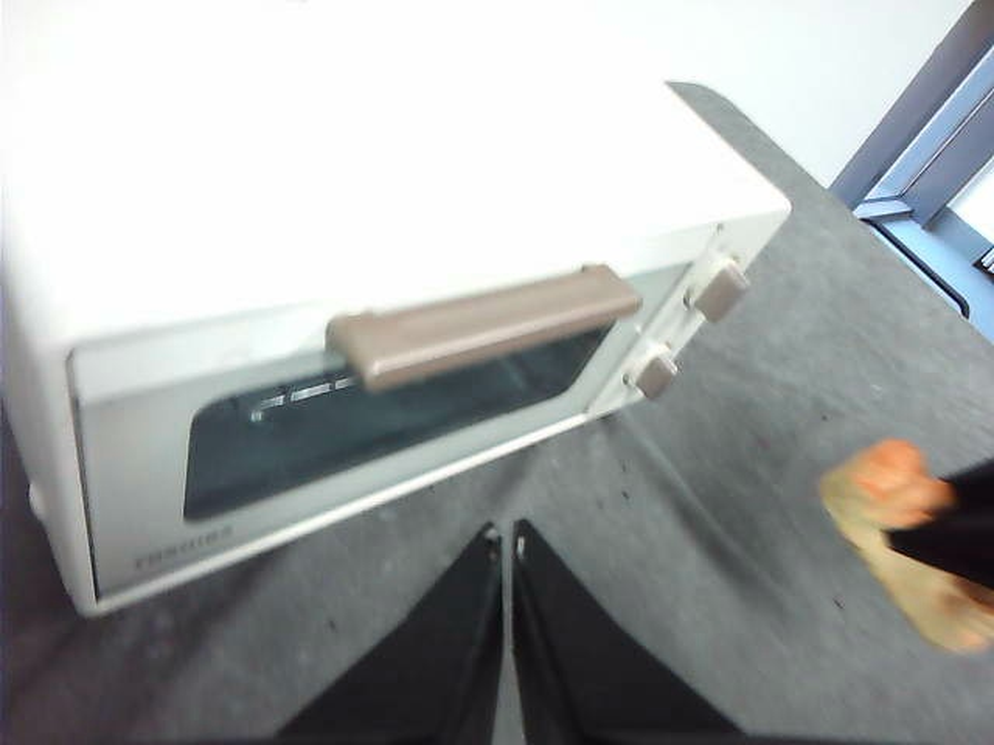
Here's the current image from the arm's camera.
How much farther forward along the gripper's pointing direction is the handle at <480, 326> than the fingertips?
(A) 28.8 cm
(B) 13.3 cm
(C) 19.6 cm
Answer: B
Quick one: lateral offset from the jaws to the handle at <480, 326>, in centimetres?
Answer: left: 1.0 cm
